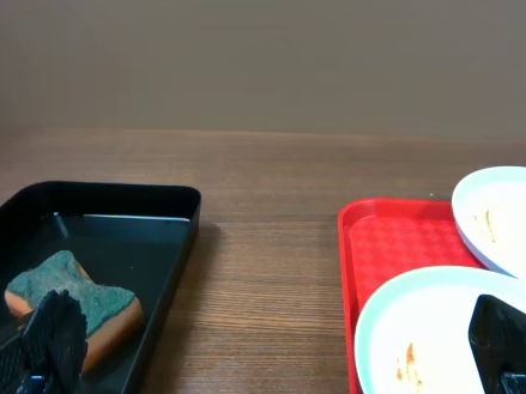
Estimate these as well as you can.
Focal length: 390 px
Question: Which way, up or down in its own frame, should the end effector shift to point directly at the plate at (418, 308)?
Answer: down

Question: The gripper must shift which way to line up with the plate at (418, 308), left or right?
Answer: right

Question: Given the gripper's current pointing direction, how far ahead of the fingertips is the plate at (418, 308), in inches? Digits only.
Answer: 6.2

